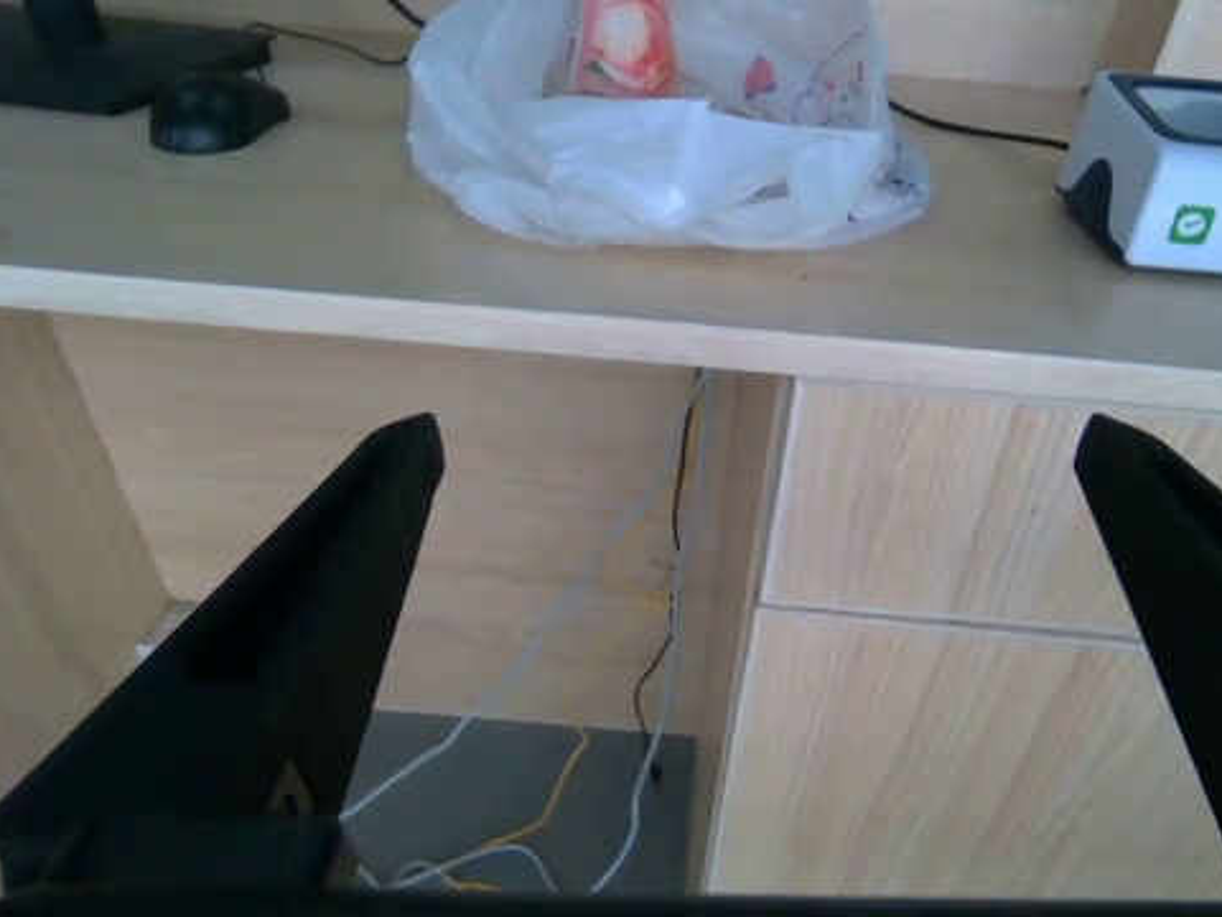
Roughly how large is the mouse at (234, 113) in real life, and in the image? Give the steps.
Physical size ≈ 7.0 cm
Edges: (151, 113), (288, 113)
Apparent size = 288 - 151 = 137 px
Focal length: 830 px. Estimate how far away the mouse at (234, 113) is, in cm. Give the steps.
Depth = focal length × physical size / apparent size = 830 × 7.0 / 137 = 42.4 cm
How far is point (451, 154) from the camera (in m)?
0.379
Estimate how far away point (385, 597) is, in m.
0.107
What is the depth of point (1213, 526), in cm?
10.5
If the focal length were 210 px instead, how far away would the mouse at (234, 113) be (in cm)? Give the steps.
Depth = focal length × physical size / apparent size = 210 × 7.0 / 137 = 10.7 cm
